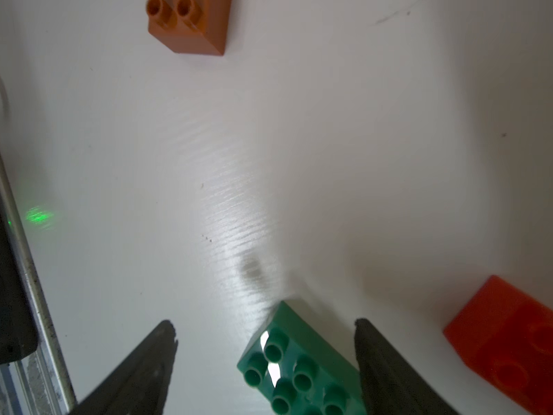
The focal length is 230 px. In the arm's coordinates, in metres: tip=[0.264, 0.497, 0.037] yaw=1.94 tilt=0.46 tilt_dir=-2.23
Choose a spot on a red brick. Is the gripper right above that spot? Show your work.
Red brick: at (515, 341)
Spot straight below the gripper: (267, 319)
Gap right in the image ≈ 0.088 m
Gap up in the image ≈ 0.008 m (measured in the arm's xy plane; from this camera angle, the point appears below the landing spot)
Image right, in the arm's axes = (cos(yaw), sin(yaw)) = (cos(1.94), sin(1.94)) = (-0.361, 0.933)
Image up, in the arm's axes = (-sin(yaw), cos(yaw)) = (-0.933, -0.361)
Move = gap right × image right + gap up × image up = 0.088 × (-0.361, 0.933) + 0.008 × (-0.933, -0.361) = (-0.039, 0.079) m
Target = tip + move = (0.264, 0.497) + (-0.039, 0.079) = (0.225, 0.576) m
Length of the move = √((-0.039)² + 0.079²) = 0.088 m
Lined up (within 0.02 m)? 0.088 ≥ 0.02, so no
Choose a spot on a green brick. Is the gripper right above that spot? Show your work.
Green brick: at (298, 362)
Spot straight below the gripper: (267, 319)
Gap right in the image ≈ 0.014 m
Gap up in the image ≈ -0.014 m
Image right, in the arm's axes = (cos(yaw), sin(yaw)) = (cos(1.94), sin(1.94)) = (-0.361, 0.933)
Image up, in the arm's axes = (-sin(yaw), cos(yaw)) = (-0.933, -0.361)
Move = gap right × image right + gap up × image up = 0.014 × (-0.361, 0.933) + (-0.014) × (-0.933, -0.361) = (0.008, 0.018) m
Target = tip + move = (0.264, 0.497) + (0.008, 0.018) = (0.272, 0.515) m
Length of the move = √(0.008² + 0.018²) = 0.01970 m
Lined up (within 0.02 m)? 0.01970 < 0.02, so yes
